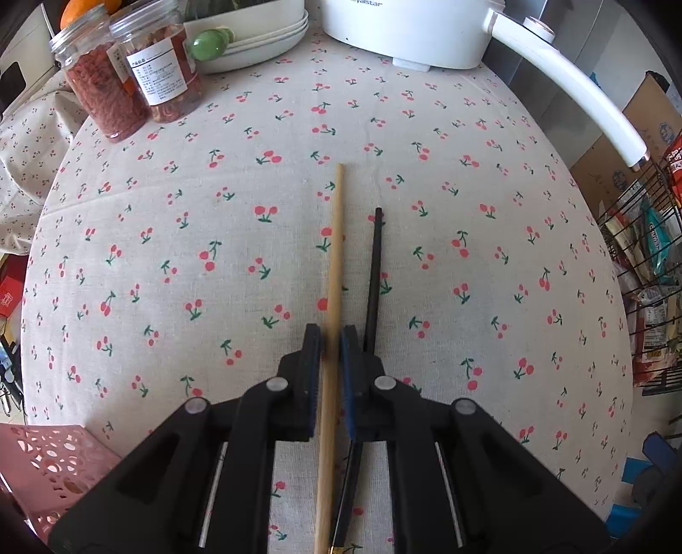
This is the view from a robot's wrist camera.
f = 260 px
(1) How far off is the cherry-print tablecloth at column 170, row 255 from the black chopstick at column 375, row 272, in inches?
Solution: 4.8 inches
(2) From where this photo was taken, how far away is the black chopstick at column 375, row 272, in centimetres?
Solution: 13.6 centimetres
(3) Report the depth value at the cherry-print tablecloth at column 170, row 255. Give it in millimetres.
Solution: 139 millimetres
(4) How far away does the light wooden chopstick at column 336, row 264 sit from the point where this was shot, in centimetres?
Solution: 13.9 centimetres
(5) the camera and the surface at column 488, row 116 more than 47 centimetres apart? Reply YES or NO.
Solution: NO
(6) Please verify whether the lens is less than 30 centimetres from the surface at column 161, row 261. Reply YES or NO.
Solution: YES
